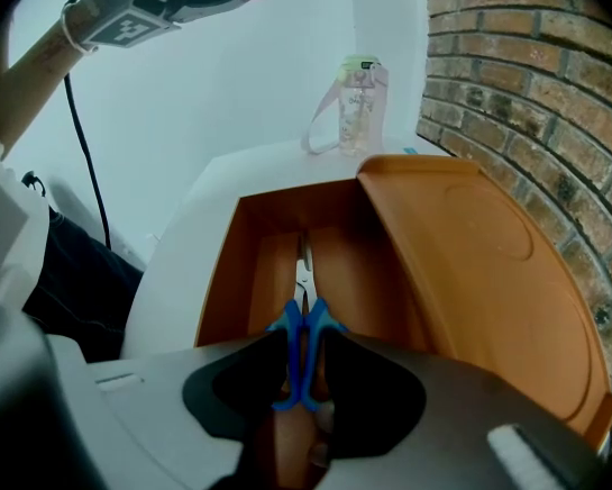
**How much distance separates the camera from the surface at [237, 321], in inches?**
~4.6in

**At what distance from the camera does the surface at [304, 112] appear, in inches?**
~14.8in

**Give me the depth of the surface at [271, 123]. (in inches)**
~15.3in

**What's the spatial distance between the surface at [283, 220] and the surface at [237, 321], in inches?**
~4.2in

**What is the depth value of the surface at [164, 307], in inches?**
~5.8in

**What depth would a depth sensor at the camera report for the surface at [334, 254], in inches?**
~6.4in

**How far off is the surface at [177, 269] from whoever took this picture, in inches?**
~7.1in

